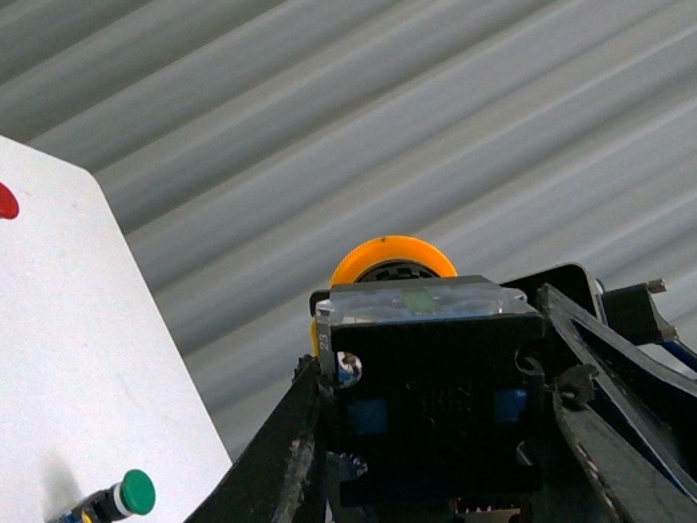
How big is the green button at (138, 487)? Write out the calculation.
Real size ≈ 3.1 cm
Edges: (138, 470), (138, 513)
Size in the image = 513 − 470 = 43 px
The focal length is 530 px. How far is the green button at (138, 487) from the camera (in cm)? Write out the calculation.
Depth = focal length × real size ÷ size in the image = 530 × 3.1 ÷ 43 = 38.2 cm
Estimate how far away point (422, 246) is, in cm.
15.9
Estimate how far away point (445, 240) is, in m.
0.944
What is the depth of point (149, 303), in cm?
76.2
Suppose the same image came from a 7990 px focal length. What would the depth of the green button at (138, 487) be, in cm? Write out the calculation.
Depth = focal length × real size ÷ size in the image = 7990 × 3.1 ÷ 43 = 576.0 cm
